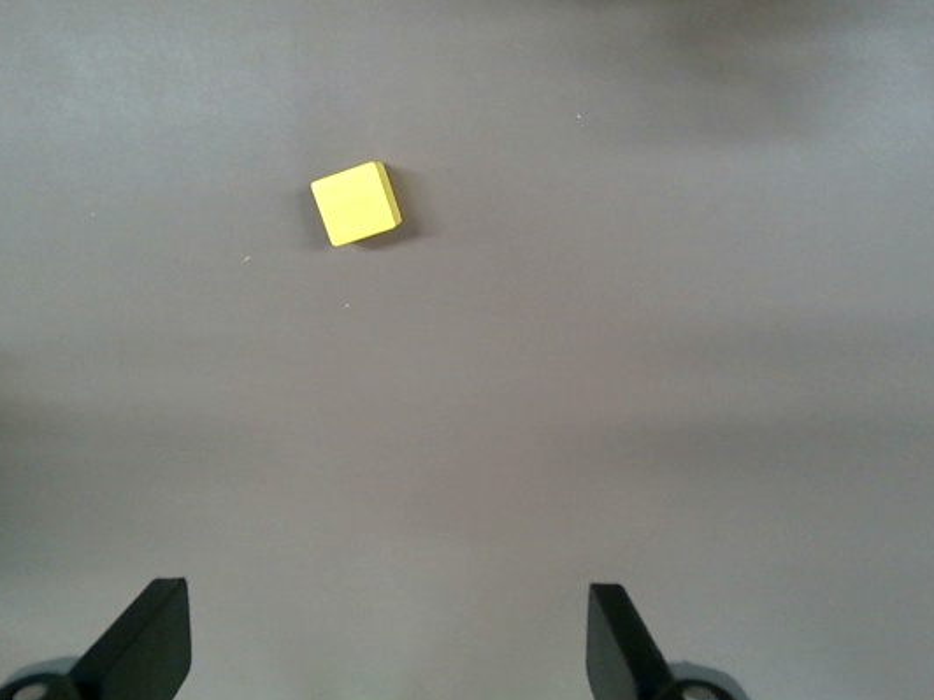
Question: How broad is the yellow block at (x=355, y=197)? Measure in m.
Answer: 0.054 m

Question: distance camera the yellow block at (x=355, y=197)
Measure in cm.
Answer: 49.2 cm

